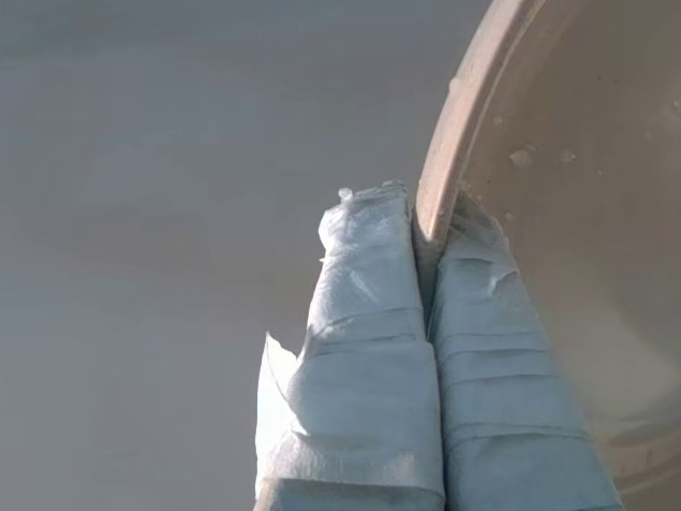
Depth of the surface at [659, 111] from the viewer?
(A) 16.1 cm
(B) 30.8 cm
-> A
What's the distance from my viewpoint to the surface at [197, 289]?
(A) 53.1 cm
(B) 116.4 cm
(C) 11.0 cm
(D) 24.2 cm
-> A
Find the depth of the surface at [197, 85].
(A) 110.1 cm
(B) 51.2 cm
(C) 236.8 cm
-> B
